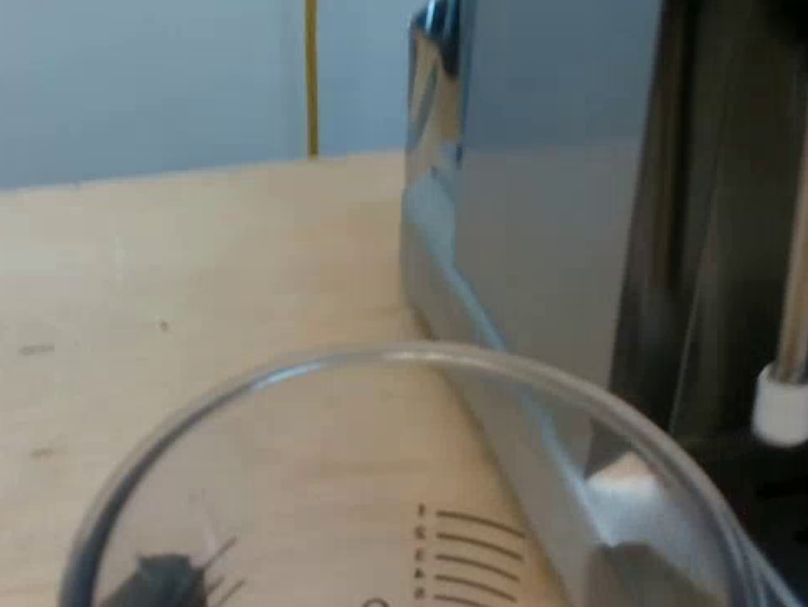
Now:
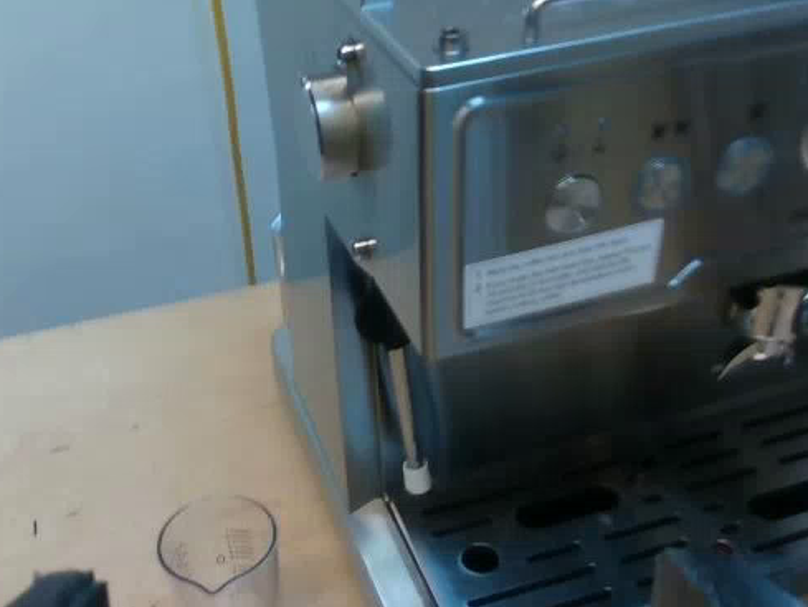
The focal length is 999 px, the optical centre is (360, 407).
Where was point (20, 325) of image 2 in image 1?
hidden
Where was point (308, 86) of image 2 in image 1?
out of view
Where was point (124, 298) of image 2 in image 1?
hidden
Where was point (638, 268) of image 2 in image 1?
out of view
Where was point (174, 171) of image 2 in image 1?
[228, 56]
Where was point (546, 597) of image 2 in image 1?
out of view
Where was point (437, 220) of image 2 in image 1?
out of view
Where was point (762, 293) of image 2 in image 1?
out of view
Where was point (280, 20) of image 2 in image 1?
out of view
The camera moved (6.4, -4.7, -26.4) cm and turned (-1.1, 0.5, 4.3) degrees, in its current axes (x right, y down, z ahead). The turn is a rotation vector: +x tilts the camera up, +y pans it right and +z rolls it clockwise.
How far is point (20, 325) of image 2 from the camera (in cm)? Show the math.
In image 1: hidden, so can't triangulate
Depth by eye ≈ 119.1 cm
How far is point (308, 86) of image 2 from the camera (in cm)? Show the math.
In image 1: out of view, so can't triangulate
Depth by eye ≈ 35.5 cm
